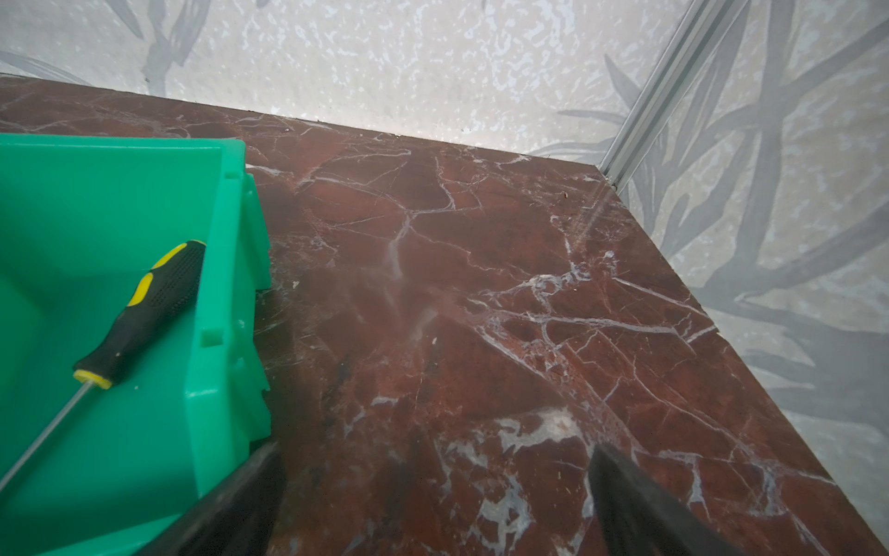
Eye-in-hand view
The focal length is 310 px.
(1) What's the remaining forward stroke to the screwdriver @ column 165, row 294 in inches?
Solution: About 3.5 inches
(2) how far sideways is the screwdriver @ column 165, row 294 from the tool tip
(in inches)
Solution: Left 5.7 inches
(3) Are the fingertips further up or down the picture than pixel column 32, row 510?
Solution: Up
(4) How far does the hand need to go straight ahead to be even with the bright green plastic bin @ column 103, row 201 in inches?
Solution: About 4.2 inches
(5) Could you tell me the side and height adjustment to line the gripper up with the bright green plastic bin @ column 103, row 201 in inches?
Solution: Left 6.8 inches / up 1.9 inches
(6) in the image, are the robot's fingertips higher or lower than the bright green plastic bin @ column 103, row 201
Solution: Lower
